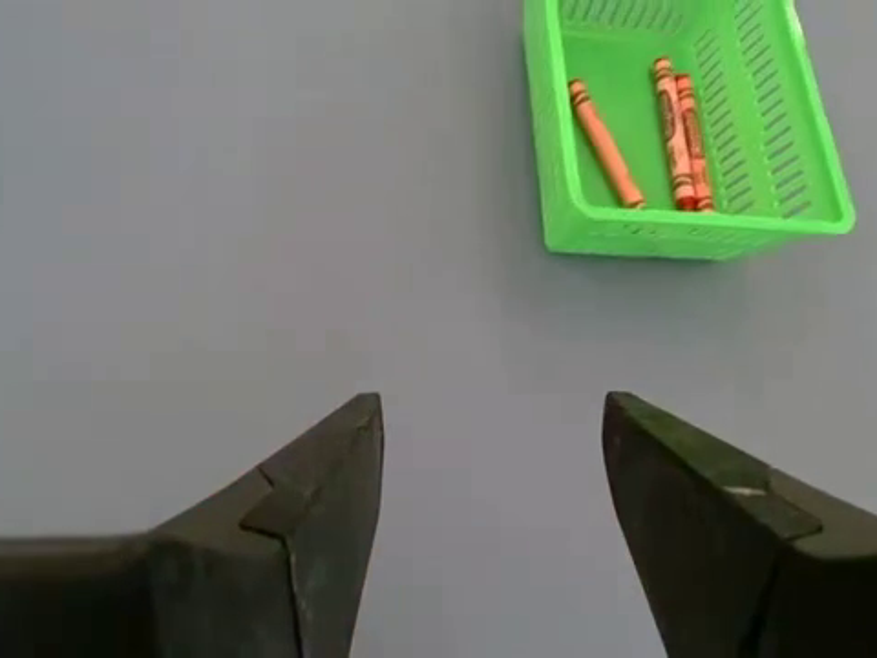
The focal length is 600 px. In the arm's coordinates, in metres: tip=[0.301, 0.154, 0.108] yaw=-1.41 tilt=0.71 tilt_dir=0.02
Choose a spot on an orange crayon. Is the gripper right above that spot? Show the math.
Orange crayon: pixel (594, 127)
Going straight down, the gripper lands at: (430, 484)
Gap right in the picture ≈ 0.073 m
Gap up in the picture ≈ 0.158 m
Picture right, in the arm's axes = (cos(yaw), sin(yaw)) = (cos(-1.41), sin(-1.41)) = (0.160, -0.987)
Picture up, in the arm's axes = (-sin(yaw), cos(yaw)) = (0.987, 0.160)
Move = gap right · picture right + gap up · picture up = 0.073 · (0.160, -0.987) + 0.158 · (0.987, 0.160) = (0.168, -0.047) m
New position = tip + move = (0.301, 0.154) + (0.168, -0.047) = (0.469, 0.107) m
Distance to move = √(0.168² + (-0.047)²) = 0.174 m
Lined up (within 0.02 m)? 0.174 ≥ 0.02, so no
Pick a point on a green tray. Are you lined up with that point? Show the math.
Green tray: pixel (594, 39)
Going straight down, the gripper lands at: (430, 484)
Gap right in the picture ≈ 0.081 m
Gap up in the picture ≈ 0.218 m
Picture right, in the arm's axes = (cos(yaw), sin(yaw)) = (cos(-1.41), sin(-1.41)) = (0.160, -0.987)
Picture up, in the arm's axes = (-sin(yaw), cos(yaw)) = (0.987, 0.160)
Move = gap right · picture right + gap up · picture up = 0.081 · (0.160, -0.987) + 0.218 · (0.987, 0.160) = (0.228, -0.045) m
New position = tip + move = (0.301, 0.154) + (0.228, -0.045) = (0.529, 0.109) m
Distance to move = √(0.228² + (-0.045)²) = 0.232 m
Lined up (within 0.02 m)? 0.232 ≥ 0.02, so no
